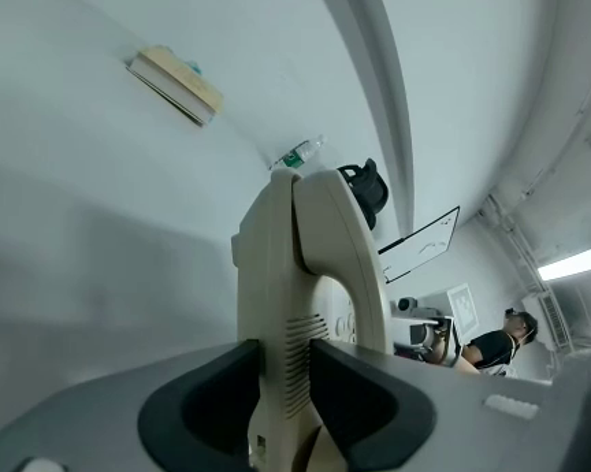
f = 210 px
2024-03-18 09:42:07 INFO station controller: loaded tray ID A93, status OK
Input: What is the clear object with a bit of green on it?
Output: It looks like a plastic bottle with a green label.
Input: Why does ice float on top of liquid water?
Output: Ice floats because water expands as it freezes, making ice less dense than liquid water.
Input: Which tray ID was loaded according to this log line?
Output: The tray ID loaded was A93.
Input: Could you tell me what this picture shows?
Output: A robot gripper with dark fingertips is at a cream-coloured telephone-like device on a white surface, with a few other items and a person in the room beyond.
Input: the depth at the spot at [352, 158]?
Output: 133.1 cm
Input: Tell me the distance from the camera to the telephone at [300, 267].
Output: 10.6 cm
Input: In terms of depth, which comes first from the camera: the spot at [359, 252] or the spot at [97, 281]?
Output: the spot at [359, 252]
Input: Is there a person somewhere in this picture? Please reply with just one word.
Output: Yes
